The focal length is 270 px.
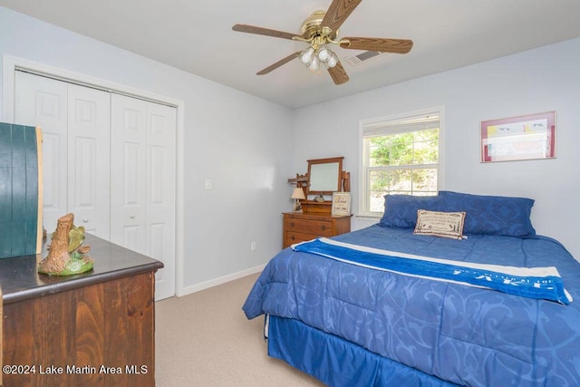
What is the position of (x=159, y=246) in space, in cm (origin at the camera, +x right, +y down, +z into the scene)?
(-139, 56, 288)

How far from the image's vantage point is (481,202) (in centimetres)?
248

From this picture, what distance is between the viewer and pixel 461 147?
9.47 ft

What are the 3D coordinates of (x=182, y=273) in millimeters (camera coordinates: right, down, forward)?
(-1180, 877, 2988)

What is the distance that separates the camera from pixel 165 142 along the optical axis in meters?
2.90

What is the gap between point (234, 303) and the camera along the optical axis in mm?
2793

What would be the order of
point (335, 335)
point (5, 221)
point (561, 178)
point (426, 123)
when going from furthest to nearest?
point (426, 123), point (561, 178), point (335, 335), point (5, 221)

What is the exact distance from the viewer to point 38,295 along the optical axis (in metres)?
0.76

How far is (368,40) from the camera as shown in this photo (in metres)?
1.75

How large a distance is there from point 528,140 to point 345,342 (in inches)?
100

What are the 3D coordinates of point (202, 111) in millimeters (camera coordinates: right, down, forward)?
(-1018, -960, 3166)

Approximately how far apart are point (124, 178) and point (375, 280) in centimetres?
244

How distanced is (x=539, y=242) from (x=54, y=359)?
115 inches

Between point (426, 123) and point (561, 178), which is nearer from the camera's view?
point (561, 178)

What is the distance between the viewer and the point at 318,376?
155 centimetres

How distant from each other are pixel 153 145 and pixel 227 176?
0.92 m

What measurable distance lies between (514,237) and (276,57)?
8.67ft

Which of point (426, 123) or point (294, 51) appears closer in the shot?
point (294, 51)

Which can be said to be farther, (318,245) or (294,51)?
(294,51)

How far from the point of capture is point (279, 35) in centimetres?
171

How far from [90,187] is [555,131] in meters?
4.14

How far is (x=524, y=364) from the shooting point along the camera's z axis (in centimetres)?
97

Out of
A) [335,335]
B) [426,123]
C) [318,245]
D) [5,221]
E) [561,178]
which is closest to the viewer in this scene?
[5,221]
